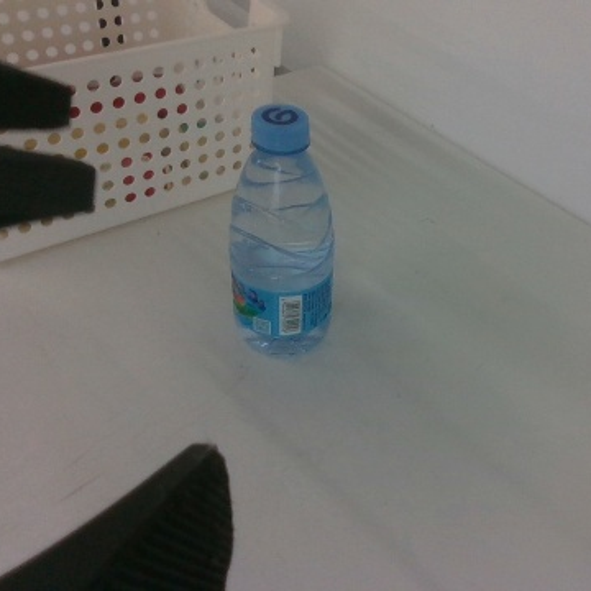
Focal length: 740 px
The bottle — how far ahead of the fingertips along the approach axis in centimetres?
About 31.5 centimetres

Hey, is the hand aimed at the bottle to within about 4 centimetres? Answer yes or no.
No

